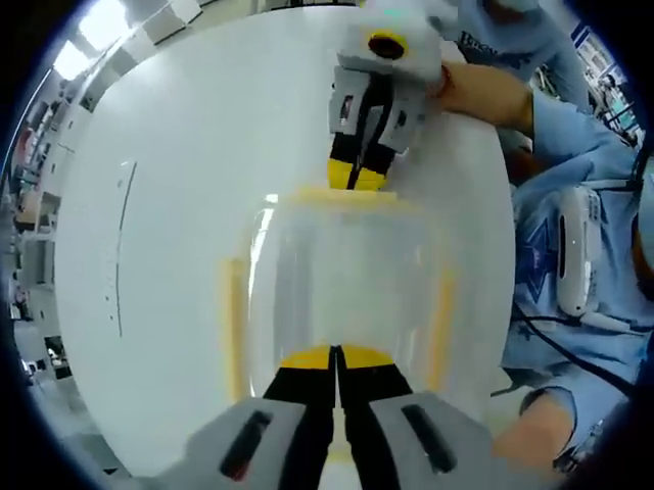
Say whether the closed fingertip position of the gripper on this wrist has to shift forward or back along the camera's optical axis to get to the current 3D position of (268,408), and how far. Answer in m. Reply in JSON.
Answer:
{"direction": "back", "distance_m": 0.074}

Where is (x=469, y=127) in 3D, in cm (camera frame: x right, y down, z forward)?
(18.8, -16.1, 22.0)

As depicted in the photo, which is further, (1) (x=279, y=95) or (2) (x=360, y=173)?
(1) (x=279, y=95)

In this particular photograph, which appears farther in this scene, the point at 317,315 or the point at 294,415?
the point at 317,315

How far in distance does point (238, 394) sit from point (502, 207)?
1.296 feet

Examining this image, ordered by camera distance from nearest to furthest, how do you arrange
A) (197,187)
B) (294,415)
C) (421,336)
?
(294,415) < (421,336) < (197,187)

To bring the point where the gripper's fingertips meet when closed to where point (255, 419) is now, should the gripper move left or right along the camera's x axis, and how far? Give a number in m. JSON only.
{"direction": "left", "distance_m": 0.020}

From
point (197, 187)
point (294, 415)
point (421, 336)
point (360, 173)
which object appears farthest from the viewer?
point (197, 187)

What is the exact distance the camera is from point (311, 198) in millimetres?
212

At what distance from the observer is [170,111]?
0.24m

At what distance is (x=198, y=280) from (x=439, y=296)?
26.2cm

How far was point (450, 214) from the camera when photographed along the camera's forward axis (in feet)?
0.68

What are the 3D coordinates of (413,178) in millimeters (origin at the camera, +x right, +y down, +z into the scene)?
(86, -71, 213)

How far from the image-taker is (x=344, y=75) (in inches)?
5.18

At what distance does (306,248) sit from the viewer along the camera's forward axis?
207 mm

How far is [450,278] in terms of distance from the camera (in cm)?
20.1

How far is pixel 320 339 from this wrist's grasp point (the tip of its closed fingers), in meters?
0.09

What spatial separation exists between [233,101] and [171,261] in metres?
0.23

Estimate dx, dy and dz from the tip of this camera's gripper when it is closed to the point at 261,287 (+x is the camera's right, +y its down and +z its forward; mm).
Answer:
(-69, -7, 80)

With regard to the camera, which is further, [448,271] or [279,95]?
[279,95]

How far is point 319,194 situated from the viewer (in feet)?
0.70

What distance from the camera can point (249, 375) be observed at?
0.19m

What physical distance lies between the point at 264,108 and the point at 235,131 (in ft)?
0.15

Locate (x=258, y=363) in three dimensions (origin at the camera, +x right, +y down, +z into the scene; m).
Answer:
(-0.081, 0.129, 0.196)

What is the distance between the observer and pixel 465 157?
215 mm

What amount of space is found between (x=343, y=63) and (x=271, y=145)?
0.412 ft

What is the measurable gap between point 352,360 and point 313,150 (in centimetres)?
20.5
